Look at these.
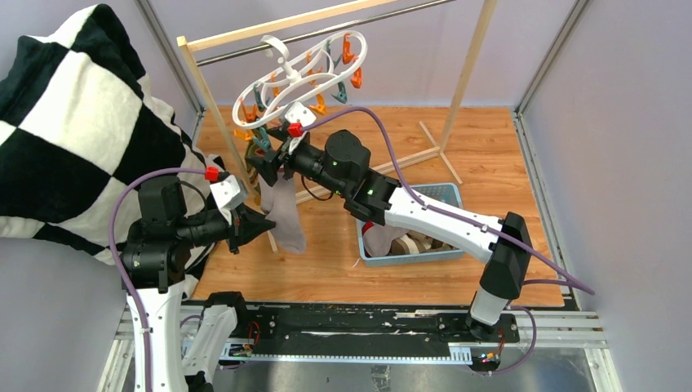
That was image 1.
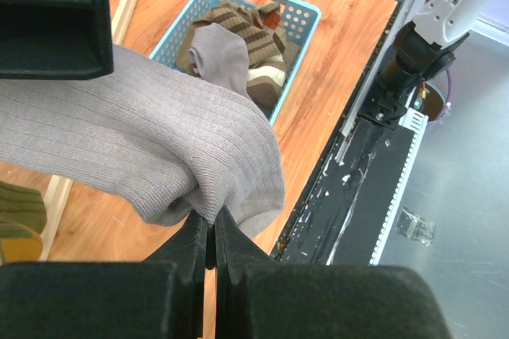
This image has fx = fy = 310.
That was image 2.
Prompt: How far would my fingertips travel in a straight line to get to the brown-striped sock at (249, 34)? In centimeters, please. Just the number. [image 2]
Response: 43.2

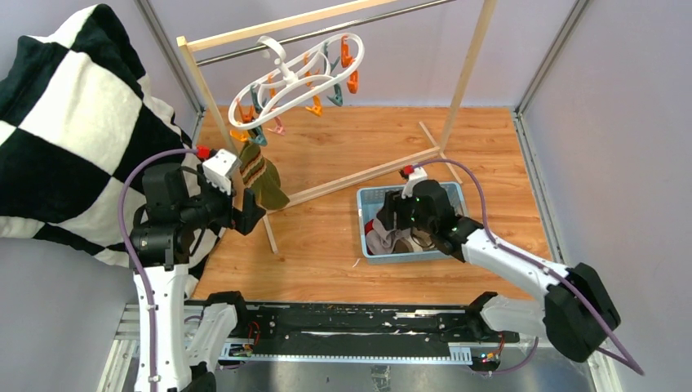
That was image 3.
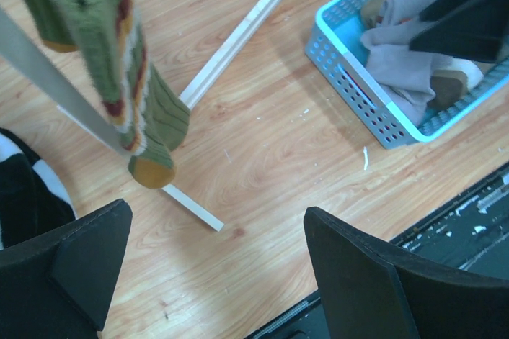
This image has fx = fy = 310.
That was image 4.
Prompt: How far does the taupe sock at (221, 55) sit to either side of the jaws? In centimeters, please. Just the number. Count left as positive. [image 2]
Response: -0.4

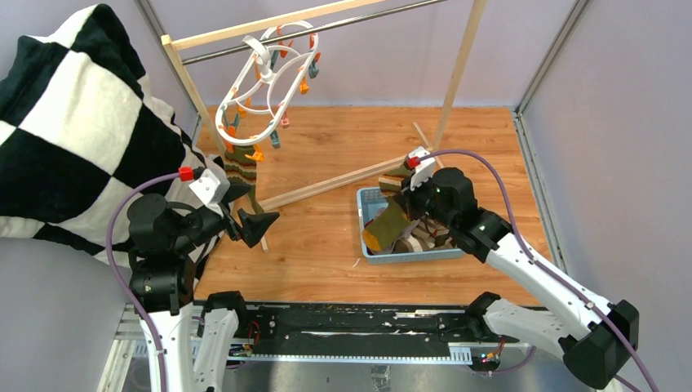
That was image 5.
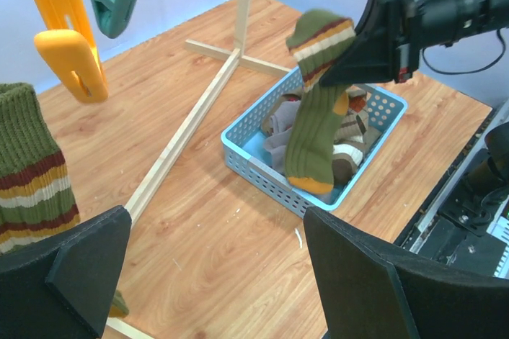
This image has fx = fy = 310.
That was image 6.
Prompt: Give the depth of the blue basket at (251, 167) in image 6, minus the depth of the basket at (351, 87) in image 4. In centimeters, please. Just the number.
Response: 8.1

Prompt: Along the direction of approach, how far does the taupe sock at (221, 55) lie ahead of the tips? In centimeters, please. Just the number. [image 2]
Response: 36.2

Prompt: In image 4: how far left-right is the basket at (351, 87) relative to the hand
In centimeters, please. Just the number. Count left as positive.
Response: -17.8

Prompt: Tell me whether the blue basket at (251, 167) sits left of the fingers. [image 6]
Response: no

